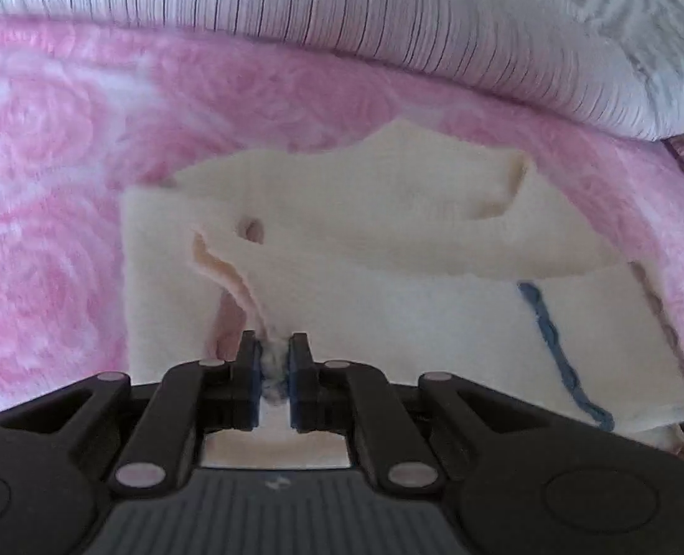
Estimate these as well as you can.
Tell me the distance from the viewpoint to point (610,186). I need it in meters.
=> 0.514 meters
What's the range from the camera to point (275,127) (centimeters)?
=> 35.0 centimeters
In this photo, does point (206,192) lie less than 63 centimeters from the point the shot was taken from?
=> yes
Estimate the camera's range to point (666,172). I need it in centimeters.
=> 64.7 centimeters
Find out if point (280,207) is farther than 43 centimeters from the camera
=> no
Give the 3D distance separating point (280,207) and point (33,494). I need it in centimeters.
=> 24.6 centimeters
